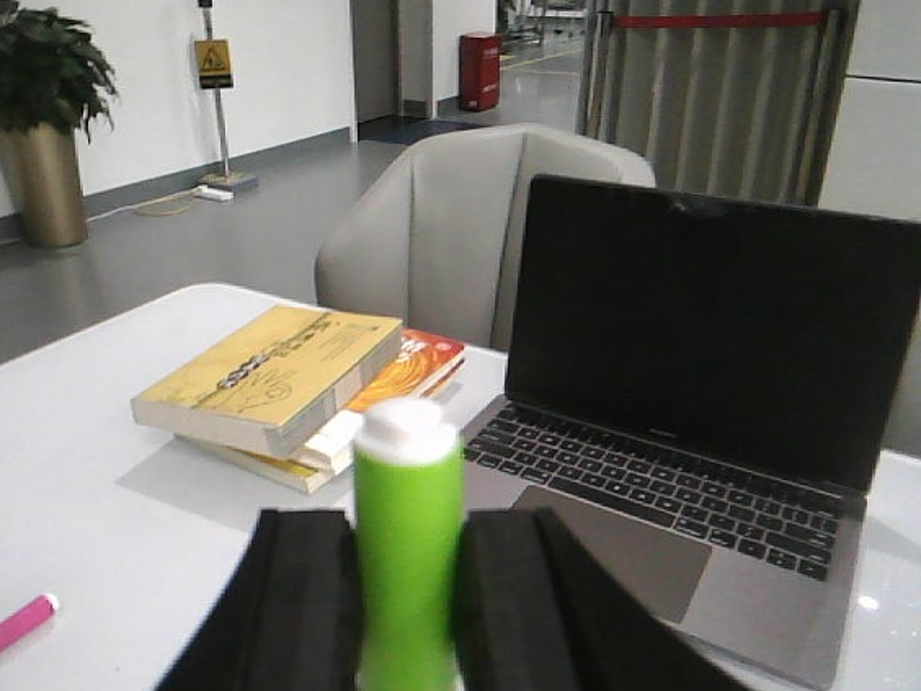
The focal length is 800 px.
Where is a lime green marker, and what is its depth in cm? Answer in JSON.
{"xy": [407, 450], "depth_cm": 10.0}
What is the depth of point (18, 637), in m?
0.495
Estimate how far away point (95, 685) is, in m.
0.467
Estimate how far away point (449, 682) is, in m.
0.112
